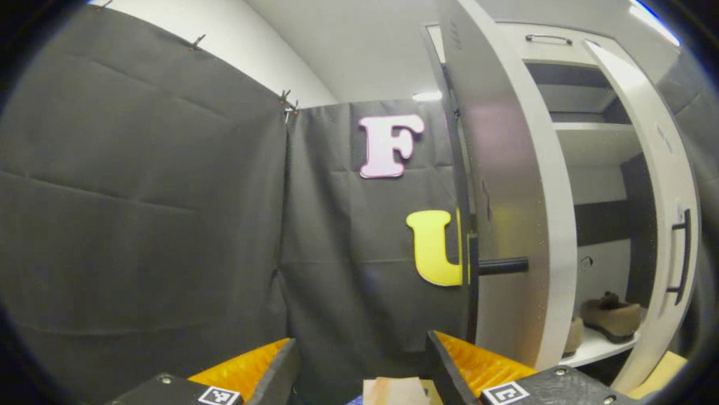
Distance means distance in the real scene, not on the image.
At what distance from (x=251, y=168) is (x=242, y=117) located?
0.271 meters

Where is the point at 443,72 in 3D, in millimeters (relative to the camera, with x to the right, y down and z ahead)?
(174, -304, 444)

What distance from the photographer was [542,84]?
41.5cm

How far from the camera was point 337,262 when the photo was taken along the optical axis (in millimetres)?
1032

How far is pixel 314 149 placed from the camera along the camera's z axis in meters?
1.209

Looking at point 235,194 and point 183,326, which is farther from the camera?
point 235,194

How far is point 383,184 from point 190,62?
1022 millimetres

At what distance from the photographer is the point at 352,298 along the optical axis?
0.987 meters

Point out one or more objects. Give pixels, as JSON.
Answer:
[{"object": "cabinet", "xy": [590, 351]}]

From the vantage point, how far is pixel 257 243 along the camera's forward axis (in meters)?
0.973

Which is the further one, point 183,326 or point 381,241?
point 381,241

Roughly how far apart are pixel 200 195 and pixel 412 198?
0.823 meters

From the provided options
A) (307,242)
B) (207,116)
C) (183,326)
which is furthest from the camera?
(307,242)

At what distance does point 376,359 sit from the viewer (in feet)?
3.056

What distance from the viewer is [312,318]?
989 millimetres

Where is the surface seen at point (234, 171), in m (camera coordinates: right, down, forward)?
(-0.489, -0.140, 0.912)

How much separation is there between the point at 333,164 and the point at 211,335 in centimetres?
96.3

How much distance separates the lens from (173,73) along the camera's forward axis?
2.057 ft
